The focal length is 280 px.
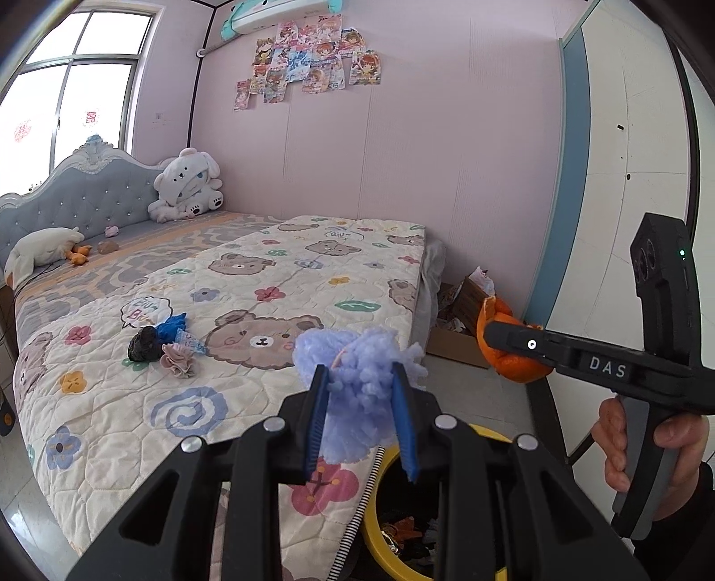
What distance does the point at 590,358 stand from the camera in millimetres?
98

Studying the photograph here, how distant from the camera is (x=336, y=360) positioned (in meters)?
0.128

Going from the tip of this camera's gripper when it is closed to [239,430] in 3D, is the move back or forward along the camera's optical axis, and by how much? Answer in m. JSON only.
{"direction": "forward", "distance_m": 0.175}

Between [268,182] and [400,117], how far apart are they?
1.082m

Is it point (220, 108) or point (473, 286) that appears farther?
point (220, 108)

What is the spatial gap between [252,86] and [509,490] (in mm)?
2480

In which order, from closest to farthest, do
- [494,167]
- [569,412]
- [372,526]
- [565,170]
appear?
[372,526] < [569,412] < [565,170] < [494,167]

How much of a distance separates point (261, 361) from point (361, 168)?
1.535 metres

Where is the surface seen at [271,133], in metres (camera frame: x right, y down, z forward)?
(-0.645, -1.278, 1.697)

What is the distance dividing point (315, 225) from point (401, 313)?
1120mm

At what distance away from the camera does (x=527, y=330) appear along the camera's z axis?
0.153 metres

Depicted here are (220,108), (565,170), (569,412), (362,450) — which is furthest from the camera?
(220,108)

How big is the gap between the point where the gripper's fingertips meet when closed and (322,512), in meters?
0.222

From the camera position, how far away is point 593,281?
77.9 centimetres

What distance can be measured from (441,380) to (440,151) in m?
1.300

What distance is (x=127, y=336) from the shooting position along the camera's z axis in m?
0.436

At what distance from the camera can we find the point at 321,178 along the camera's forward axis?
5.690 ft

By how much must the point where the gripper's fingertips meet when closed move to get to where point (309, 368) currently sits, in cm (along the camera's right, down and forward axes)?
(-2.4, -0.3, 0.3)

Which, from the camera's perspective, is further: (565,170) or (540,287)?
(540,287)

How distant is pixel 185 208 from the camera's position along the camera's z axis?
71.60 inches

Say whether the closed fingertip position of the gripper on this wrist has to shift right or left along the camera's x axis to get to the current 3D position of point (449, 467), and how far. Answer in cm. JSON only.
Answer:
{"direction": "right", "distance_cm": 2.5}

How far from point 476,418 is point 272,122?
2277 mm

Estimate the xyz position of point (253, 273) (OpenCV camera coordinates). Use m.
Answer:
(-0.326, -0.097, 0.815)

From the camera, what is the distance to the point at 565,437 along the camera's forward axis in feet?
2.329

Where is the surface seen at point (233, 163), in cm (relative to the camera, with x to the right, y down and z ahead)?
(-102.8, -116.6, 190.1)

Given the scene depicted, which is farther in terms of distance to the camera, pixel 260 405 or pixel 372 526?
pixel 260 405

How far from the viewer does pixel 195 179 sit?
5.791 ft
